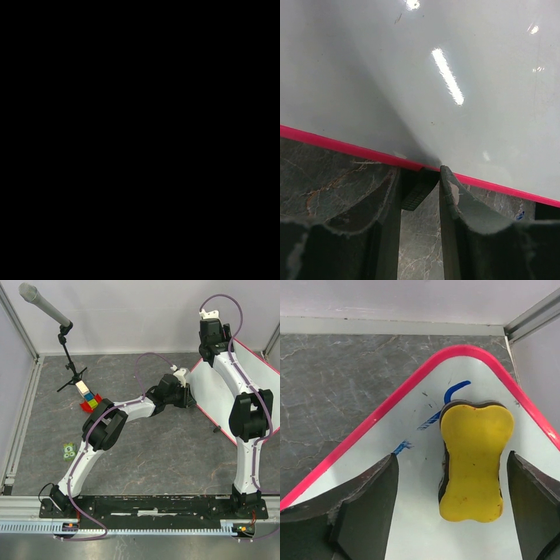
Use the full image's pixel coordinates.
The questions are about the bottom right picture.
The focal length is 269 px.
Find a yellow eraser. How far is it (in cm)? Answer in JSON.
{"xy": [473, 460], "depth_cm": 14.1}
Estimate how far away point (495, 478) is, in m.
0.144
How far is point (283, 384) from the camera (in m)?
0.281
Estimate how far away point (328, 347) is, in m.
0.311
